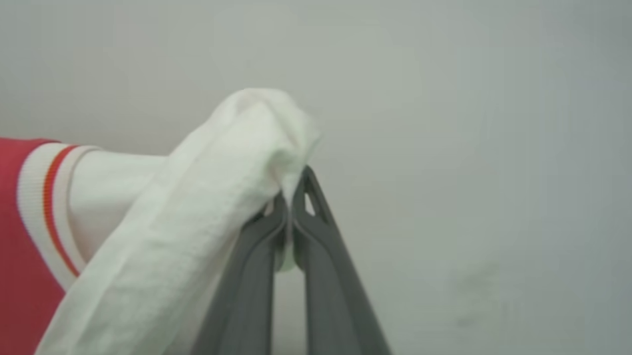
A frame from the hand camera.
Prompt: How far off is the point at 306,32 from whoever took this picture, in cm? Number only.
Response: 33.6

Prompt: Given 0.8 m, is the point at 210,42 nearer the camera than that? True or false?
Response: true

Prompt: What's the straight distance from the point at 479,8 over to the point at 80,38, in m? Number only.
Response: 0.420

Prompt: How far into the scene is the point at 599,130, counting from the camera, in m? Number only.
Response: 0.374

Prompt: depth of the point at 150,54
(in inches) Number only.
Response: 12.7

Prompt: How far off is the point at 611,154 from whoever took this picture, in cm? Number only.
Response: 37.6

